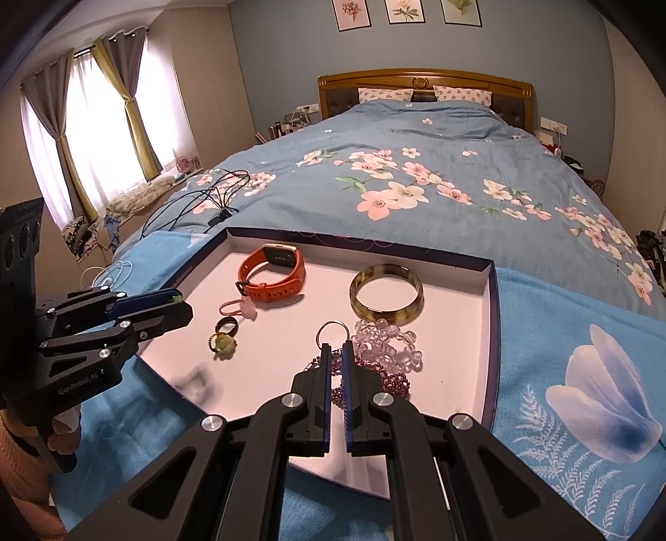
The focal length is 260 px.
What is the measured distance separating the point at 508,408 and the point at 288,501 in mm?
149

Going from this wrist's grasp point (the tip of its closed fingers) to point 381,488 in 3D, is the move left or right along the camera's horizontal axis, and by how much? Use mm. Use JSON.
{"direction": "right", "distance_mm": 25}

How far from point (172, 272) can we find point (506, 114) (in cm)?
213.1

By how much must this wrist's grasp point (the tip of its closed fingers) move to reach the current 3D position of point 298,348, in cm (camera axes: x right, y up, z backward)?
(-2.8, -0.9, -5.8)

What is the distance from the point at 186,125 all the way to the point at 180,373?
8.228ft

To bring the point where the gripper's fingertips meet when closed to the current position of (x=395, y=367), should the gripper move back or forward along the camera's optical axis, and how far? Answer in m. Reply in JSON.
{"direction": "forward", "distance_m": 0.028}

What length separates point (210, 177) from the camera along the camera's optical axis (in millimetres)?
939

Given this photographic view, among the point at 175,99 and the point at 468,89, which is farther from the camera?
the point at 175,99

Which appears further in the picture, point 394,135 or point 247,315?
point 394,135

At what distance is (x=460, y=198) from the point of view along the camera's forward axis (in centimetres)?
48.8

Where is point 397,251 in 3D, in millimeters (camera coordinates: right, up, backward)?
(55, 32, -219)

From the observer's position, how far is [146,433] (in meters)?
0.140

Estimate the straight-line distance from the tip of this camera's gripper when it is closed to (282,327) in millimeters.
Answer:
88

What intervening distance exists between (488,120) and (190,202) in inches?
65.87

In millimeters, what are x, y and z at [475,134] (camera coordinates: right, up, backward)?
(775, 846, -1062)

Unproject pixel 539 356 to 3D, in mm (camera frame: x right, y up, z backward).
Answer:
(154, -51, -142)

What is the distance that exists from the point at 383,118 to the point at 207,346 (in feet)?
5.322

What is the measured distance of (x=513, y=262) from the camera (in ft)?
1.044

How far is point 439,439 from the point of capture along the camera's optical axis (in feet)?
0.198

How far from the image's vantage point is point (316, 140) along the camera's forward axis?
926 mm

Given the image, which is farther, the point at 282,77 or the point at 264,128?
the point at 264,128

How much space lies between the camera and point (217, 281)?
0.866 ft

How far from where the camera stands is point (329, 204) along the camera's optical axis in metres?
0.461

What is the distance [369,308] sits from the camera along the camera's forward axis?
0.193m

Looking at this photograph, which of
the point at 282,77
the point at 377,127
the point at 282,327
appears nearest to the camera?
the point at 282,327

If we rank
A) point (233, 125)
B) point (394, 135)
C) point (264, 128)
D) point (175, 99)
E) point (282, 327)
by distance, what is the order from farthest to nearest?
point (264, 128), point (233, 125), point (175, 99), point (394, 135), point (282, 327)

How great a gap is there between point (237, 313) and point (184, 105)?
8.125 ft
